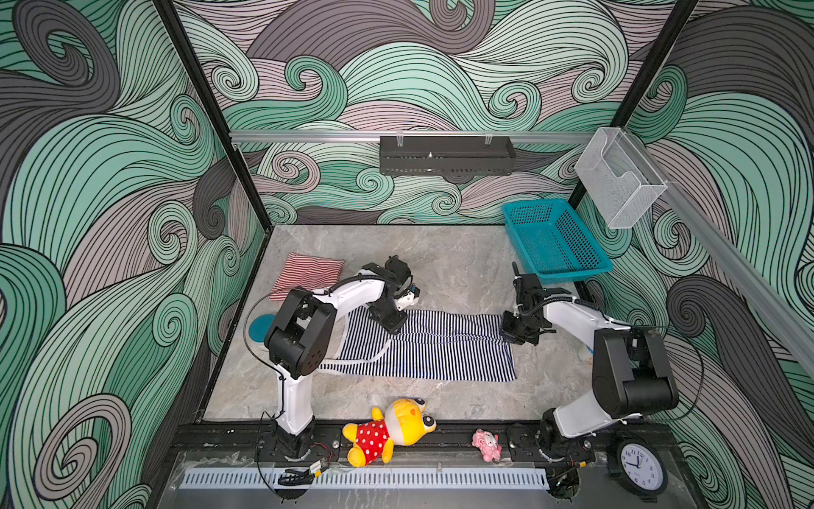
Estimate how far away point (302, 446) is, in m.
0.655
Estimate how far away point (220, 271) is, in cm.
96.8
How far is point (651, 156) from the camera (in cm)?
82.2
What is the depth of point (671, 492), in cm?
69.2
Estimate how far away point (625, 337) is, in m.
0.495
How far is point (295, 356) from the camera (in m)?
0.503
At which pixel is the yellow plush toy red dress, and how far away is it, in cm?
(406, 420), 72.1 cm
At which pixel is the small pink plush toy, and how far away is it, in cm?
(487, 443), 71.9 cm
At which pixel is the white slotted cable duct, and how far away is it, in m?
(421, 478), 0.710 m
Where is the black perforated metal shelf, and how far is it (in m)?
(405, 155), 0.970 m
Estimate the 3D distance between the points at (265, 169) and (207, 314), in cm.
51.3
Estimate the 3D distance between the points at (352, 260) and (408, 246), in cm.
21.2
